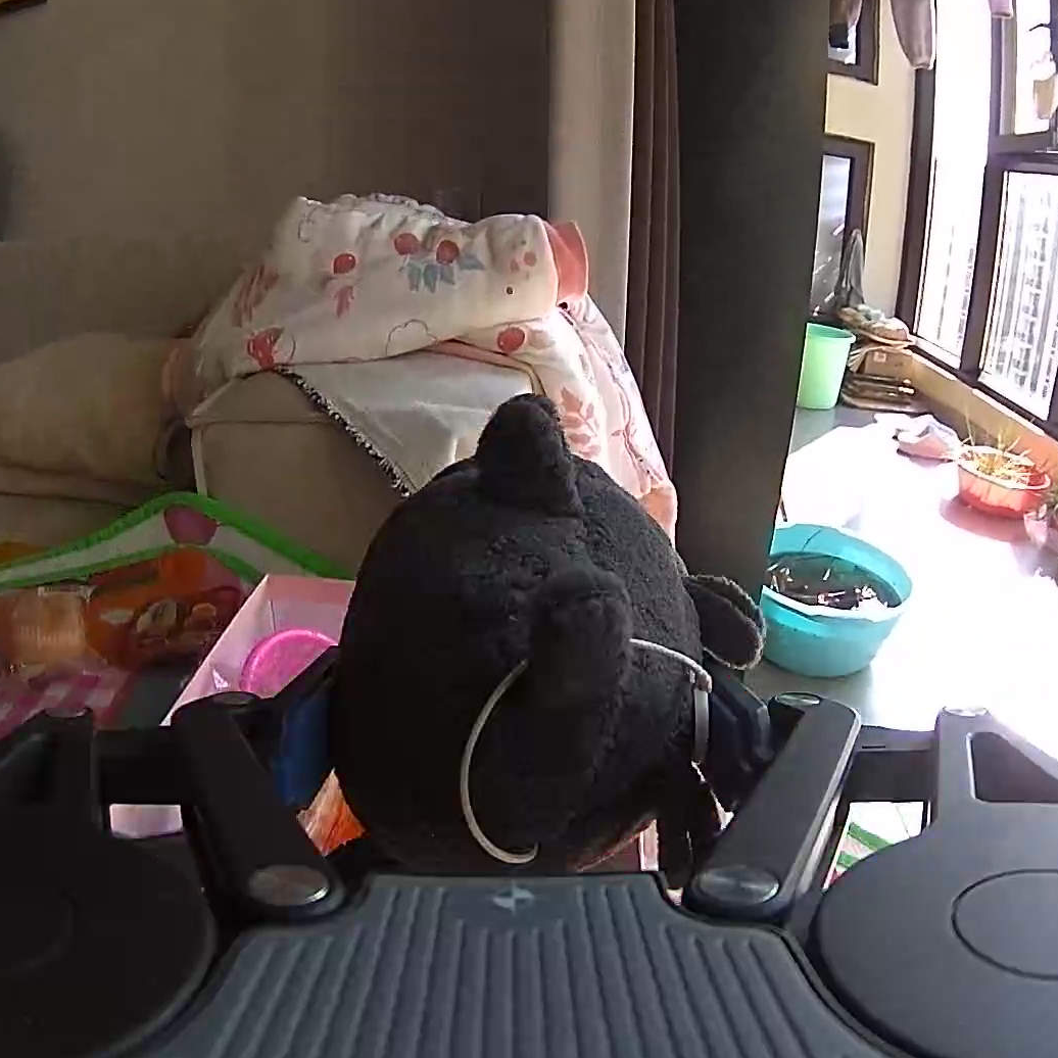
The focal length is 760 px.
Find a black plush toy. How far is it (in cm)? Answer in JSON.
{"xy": [521, 606], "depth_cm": 9.7}
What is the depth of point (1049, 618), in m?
1.452
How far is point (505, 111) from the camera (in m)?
1.181
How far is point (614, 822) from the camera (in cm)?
10.5
